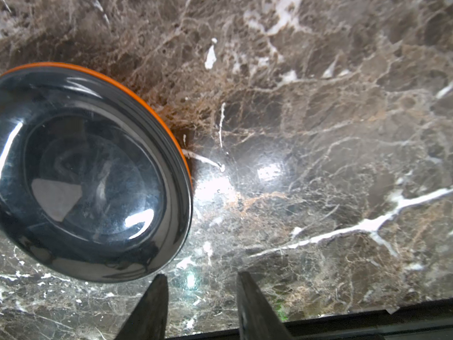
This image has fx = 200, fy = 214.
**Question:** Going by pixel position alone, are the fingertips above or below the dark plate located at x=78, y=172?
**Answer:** below

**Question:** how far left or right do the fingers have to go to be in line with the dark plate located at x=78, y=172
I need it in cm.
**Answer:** left by 8.6

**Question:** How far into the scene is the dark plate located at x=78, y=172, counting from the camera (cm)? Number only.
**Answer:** 13.7

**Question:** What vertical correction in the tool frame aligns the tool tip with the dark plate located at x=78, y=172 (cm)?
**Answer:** up by 2.6

